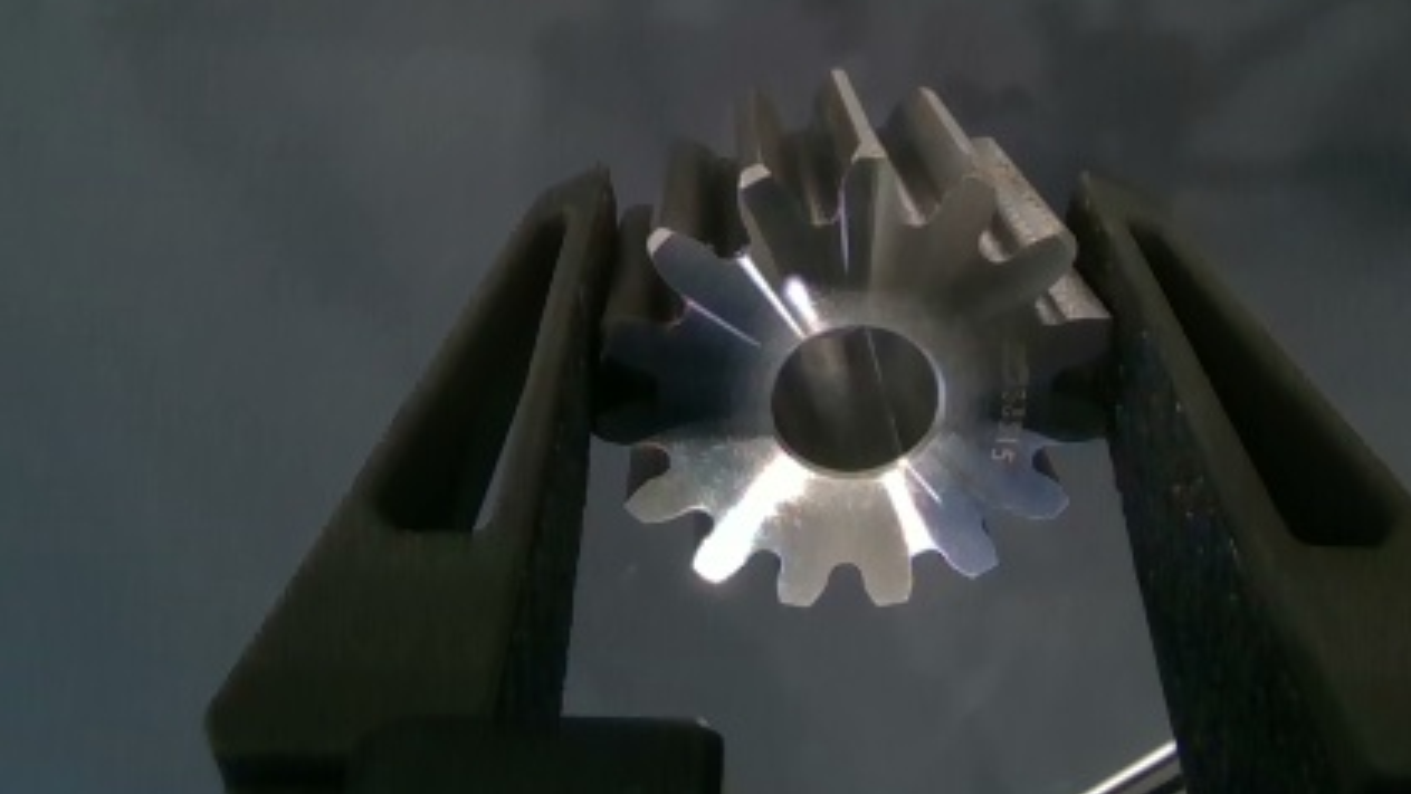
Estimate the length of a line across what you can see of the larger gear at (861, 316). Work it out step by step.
True size ≈ 5.4 cm
Edge pixels: (791, 600), (918, 93)
Apparent size = sqrt((918 - 791)^2 + (600 - 93)^2) = 523 px
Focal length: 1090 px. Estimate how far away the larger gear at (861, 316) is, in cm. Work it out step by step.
Depth = focal length * true size / apparent size = 1090 * 5.4 / 523 = 11.3 cm
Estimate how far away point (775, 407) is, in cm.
10.5
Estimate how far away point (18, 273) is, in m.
0.201
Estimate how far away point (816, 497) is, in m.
0.108
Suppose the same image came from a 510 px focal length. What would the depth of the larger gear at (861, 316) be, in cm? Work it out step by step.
Depth = focal length * true size / apparent size = 510 * 5.4 / 523 = 5.3 cm
